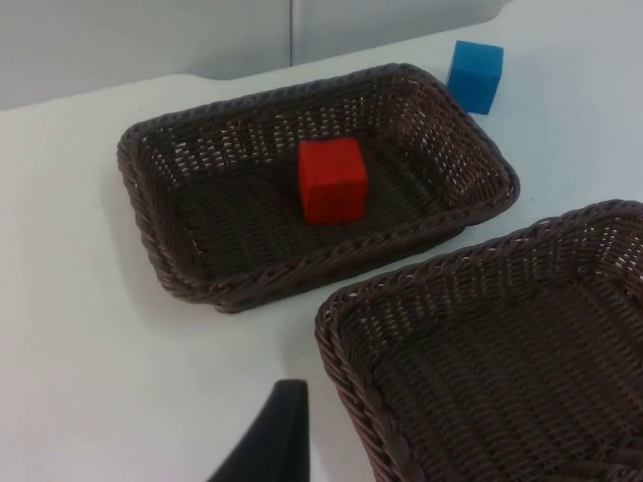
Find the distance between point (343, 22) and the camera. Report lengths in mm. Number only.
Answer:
706
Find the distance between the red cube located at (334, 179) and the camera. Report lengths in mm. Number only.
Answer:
484
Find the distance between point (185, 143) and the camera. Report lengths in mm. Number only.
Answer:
528
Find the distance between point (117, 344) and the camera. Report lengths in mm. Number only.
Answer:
466
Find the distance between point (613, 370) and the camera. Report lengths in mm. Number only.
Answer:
460
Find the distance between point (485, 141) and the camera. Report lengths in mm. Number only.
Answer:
524
